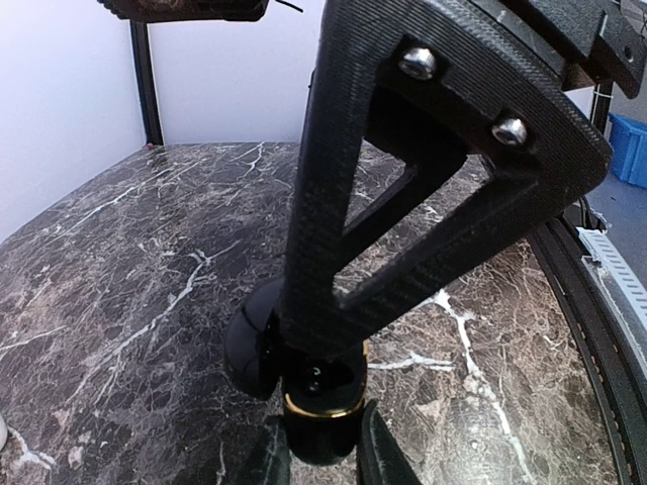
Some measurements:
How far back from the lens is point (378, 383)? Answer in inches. Roughly 8.1 inches from the viewpoint.
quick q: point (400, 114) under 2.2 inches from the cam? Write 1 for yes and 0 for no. 0
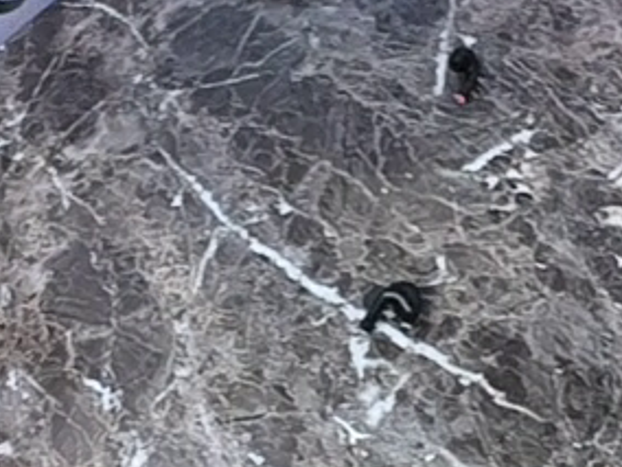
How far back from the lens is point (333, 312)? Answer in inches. Roughly 13.7 inches from the viewpoint.
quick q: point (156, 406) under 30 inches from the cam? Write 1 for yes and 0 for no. 1
